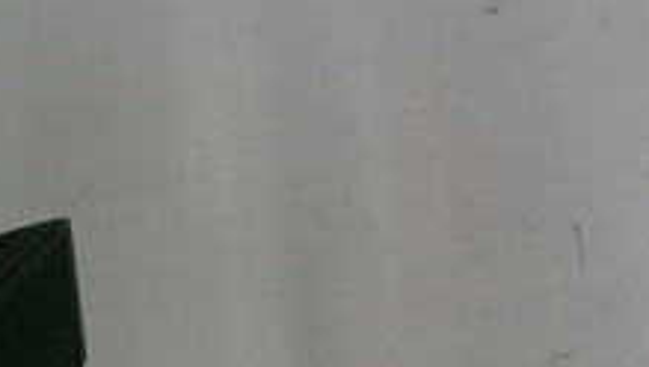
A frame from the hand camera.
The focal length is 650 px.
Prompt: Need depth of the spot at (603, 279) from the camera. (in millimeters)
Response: Looks like 223 mm.

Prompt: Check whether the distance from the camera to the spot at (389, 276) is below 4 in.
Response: no

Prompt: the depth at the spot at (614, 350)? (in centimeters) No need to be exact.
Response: Roughly 22 cm from the viewpoint.

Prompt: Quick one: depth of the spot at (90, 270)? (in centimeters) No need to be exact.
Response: The spot at (90, 270) sits about 21 cm away.

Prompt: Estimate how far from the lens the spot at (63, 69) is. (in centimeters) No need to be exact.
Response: About 23 cm from the camera.

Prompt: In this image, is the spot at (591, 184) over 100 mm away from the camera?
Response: yes

